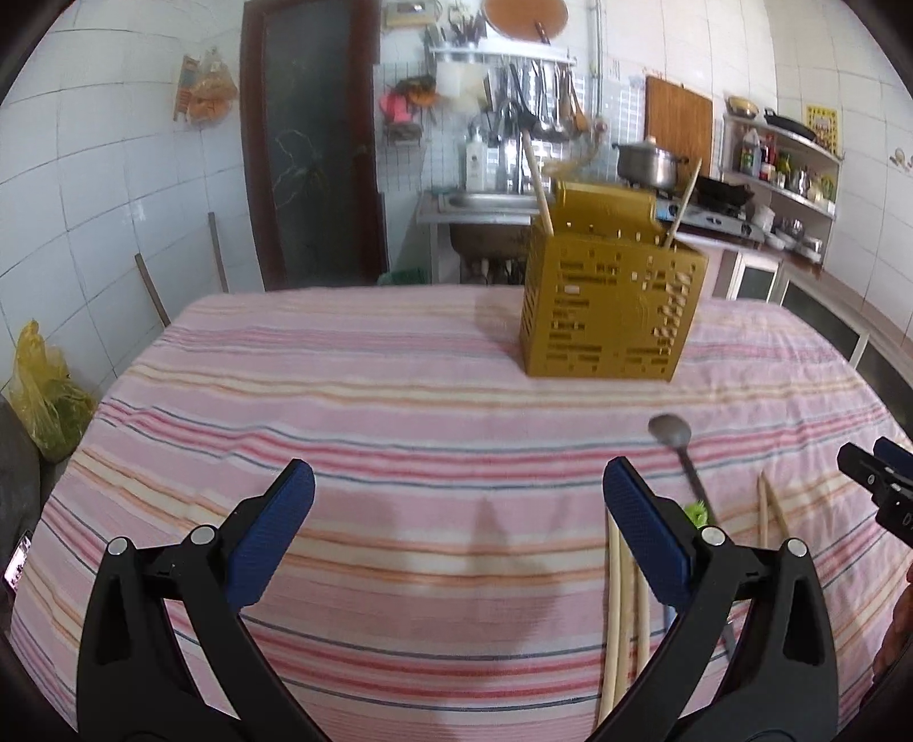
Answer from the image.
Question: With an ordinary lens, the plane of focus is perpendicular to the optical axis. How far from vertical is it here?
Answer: ~37 deg

